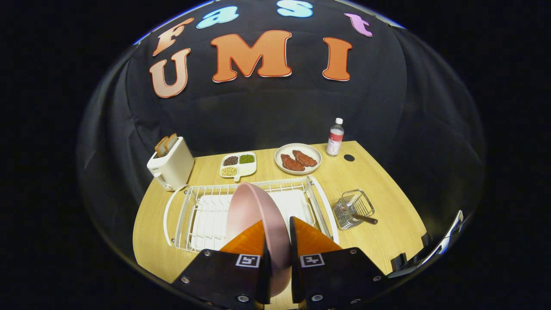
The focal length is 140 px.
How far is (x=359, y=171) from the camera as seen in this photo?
1.683 feet

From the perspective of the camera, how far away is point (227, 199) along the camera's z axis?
422mm

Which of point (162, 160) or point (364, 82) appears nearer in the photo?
point (162, 160)

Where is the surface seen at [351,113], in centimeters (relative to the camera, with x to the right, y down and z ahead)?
(39.3, -29.4, 66.0)

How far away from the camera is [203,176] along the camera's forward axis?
1.696ft

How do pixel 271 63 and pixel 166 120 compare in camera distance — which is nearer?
pixel 271 63

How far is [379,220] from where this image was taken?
1.031 ft

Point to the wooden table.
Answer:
[387,232]

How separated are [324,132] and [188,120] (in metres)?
0.727

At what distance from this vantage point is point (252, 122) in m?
0.650

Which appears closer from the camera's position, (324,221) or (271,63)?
(324,221)

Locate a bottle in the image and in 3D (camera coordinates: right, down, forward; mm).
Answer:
[335, 137], at (229, -111, 538)

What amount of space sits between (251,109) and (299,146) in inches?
11.83

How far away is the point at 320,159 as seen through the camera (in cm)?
56.2

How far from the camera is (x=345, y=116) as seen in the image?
0.671 m

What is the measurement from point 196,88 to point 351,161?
809 millimetres

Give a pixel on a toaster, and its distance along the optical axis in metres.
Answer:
[171,165], 0.388 metres

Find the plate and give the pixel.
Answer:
[254,215]

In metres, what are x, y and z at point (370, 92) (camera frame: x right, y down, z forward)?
(0.499, -0.428, 0.566)

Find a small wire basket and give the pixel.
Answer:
(355, 206)

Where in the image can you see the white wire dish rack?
(202, 215)

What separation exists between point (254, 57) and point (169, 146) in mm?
532

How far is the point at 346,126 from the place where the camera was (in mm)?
712
